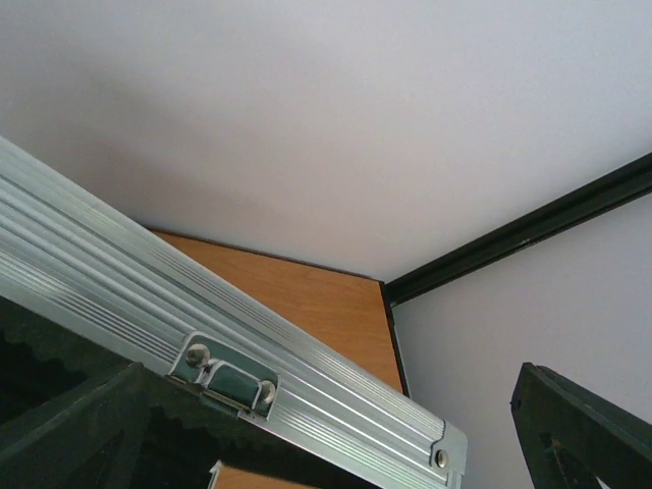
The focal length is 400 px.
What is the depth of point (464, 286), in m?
0.556
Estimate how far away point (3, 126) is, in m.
0.262
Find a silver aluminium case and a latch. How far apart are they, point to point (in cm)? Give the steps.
Silver aluminium case: pixel (79, 264), depth ~ 9.6 cm
Latch: pixel (234, 382), depth ~ 10.3 cm
Difference across the image ~ 4.8 cm
Depth difference = 10.3 - 9.6 = 0.7 cm
Straight-line distance = sqrt(difference across the image**2 + depth difference**2) = sqrt(4.8**2 + 0.7**2) = 4.9 cm
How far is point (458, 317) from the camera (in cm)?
55.2
